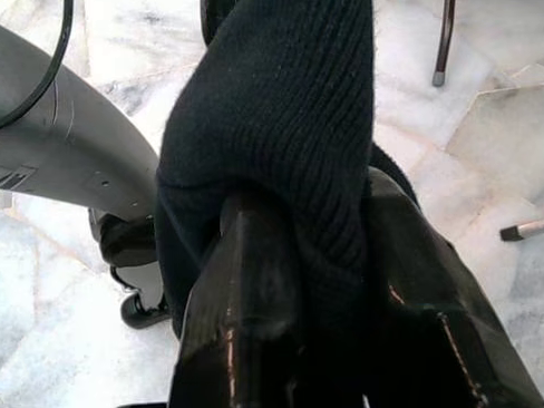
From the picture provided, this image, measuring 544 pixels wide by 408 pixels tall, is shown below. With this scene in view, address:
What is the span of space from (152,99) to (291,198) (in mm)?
994

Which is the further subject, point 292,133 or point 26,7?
point 26,7

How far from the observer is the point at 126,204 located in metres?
0.392

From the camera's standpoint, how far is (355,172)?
0.067 meters

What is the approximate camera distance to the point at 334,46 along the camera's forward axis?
0.212 feet

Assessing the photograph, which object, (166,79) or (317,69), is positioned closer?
(317,69)

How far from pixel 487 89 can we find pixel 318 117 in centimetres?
103.5

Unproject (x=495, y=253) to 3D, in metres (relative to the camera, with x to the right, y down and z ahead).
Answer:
(0.419, 0.092, 0.823)

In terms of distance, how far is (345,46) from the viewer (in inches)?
2.54

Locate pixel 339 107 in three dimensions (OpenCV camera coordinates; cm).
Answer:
(1.0, -1.4, 6.6)

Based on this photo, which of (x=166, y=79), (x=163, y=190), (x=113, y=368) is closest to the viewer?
(x=163, y=190)

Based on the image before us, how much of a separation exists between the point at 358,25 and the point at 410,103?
3.135 feet

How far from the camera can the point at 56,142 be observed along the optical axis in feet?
0.986

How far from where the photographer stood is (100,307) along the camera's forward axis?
2.713 ft

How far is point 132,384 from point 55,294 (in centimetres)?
22.4

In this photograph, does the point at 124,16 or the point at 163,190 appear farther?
the point at 124,16

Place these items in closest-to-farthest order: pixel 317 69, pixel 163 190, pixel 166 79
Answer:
pixel 317 69, pixel 163 190, pixel 166 79

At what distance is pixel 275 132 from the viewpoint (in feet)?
0.220

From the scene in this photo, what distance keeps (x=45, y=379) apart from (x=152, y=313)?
220 millimetres

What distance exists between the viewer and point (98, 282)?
84.6cm

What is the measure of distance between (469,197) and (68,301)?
785 mm

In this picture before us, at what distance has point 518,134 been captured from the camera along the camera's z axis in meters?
0.915

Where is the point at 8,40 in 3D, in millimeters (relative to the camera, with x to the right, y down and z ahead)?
(-158, -98, 276)
